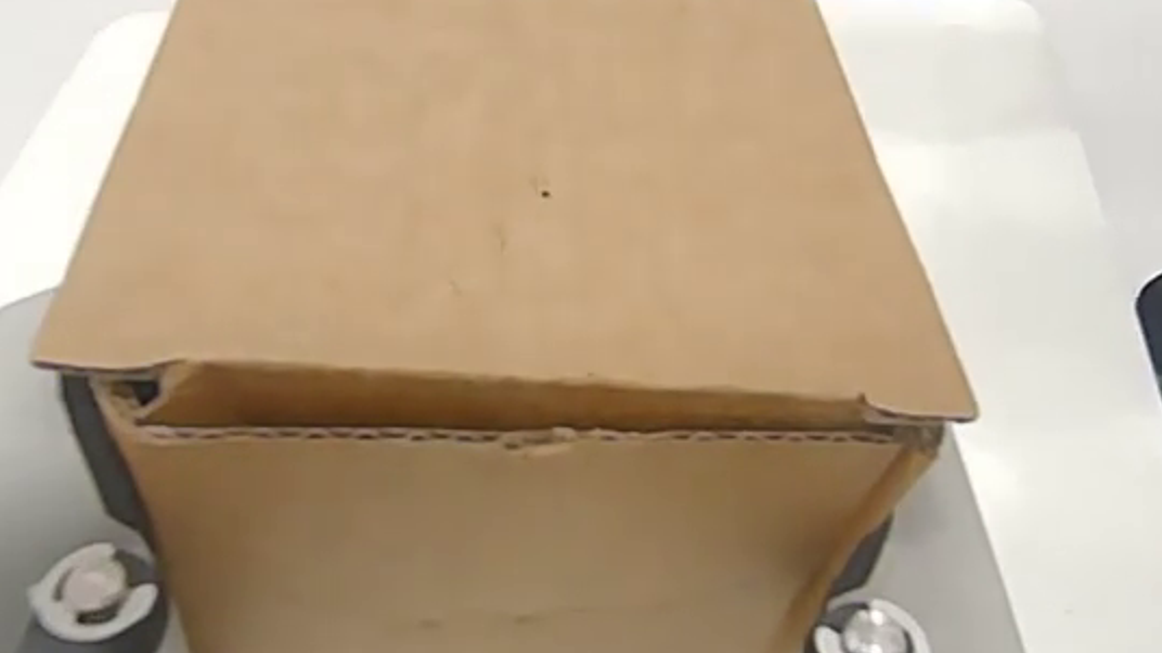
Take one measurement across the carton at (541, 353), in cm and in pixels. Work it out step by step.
Actual size ≈ 8.0 cm
Opposite edges: (37, 345), (956, 361)
Size in pixels = √((956 - 37)² + (361 - 345)²) = 919 px
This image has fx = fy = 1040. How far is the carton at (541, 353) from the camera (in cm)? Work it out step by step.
Depth = focal length × actual size / size in pixels = 1040 × 8.0 / 919 = 9.1 cm
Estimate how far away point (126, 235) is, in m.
0.10
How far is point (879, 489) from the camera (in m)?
0.09
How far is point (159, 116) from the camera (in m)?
0.11
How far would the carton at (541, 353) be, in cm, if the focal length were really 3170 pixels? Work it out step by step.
Depth = focal length × actual size / size in pixels = 3170 × 8.0 / 919 = 27.6 cm
